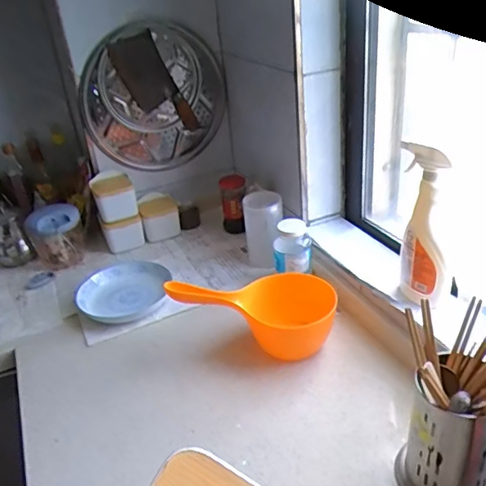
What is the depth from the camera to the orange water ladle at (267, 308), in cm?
88.4
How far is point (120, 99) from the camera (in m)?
1.19
